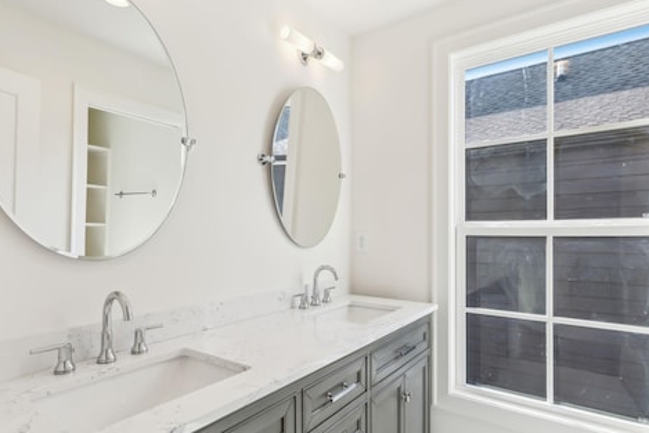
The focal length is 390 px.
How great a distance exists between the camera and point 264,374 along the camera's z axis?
103 cm

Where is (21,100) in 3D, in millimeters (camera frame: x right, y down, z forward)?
(-815, -311, 1033)

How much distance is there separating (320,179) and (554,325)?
54.1 inches

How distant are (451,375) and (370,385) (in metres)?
0.86

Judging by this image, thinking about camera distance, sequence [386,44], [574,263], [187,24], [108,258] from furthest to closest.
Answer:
[386,44] > [574,263] > [187,24] > [108,258]

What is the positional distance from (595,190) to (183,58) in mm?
1869

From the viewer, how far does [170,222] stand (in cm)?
141

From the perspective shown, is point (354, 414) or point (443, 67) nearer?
point (354, 414)

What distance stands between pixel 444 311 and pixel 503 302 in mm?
291

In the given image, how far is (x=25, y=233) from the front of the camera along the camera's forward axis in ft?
3.32

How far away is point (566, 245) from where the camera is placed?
193 cm

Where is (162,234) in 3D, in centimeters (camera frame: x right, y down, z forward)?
(-58, 7, 138)

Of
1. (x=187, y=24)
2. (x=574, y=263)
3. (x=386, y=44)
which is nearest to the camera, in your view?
(x=187, y=24)

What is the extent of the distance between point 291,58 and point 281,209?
77 cm

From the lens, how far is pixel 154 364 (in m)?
1.18

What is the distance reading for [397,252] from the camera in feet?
7.62

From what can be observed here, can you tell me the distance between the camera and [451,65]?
2.23m

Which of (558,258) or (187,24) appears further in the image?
(558,258)

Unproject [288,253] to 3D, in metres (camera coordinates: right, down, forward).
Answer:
(-0.18, 0.19, 1.96)

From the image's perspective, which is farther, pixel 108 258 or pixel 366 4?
pixel 366 4

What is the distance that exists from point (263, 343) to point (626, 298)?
1.62 metres

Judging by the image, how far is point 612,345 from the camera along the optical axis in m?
1.82

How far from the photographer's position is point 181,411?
811mm
